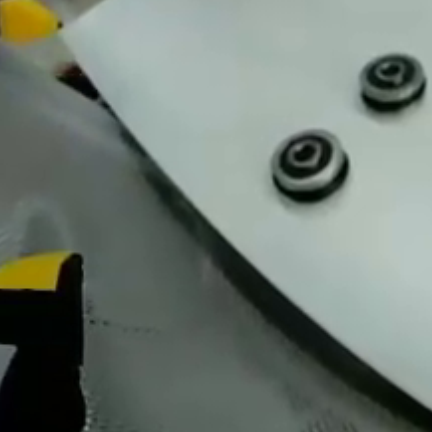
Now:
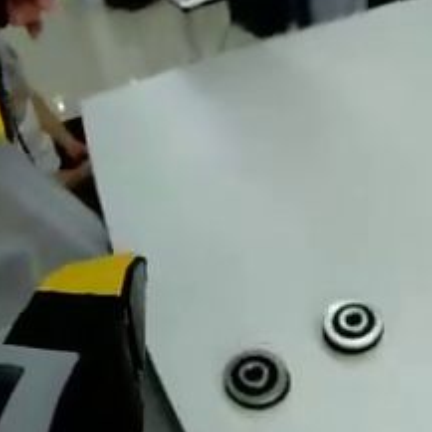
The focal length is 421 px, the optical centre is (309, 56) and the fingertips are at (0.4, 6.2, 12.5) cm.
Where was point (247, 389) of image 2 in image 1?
[300, 172]
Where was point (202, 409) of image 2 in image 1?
[255, 223]
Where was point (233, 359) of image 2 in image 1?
[279, 146]
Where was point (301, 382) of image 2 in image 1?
[354, 157]
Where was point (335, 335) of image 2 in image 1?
[375, 90]
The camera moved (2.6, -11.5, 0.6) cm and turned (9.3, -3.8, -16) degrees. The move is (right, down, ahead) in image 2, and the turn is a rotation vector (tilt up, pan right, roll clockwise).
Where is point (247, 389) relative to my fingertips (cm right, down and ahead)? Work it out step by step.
In image 1: (300, 172)
Lens distortion: too large to triangulate
Depth by eye ~ 20.6 cm
Right of the camera ~ -4.0 cm
Down from the camera ~ 21.4 cm
From the fingertips = (right, down, depth) - fingertips = (-4.0, 21.4, 20.6) - (0.4, 6.2, 12.5) = (-4.4, 15.2, 8.1) cm
Between the fingers? no
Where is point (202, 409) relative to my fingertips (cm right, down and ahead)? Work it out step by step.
In image 1: (255, 223)
Lens distortion: too large to triangulate
Depth by eye ~ 20.2 cm
Right of the camera ~ -7.2 cm
Down from the camera ~ 23.7 cm
From the fingertips = (right, down, depth) - fingertips = (-7.2, 23.7, 20.2) - (0.4, 6.2, 12.5) = (-7.6, 17.5, 7.7) cm
Between the fingers? no
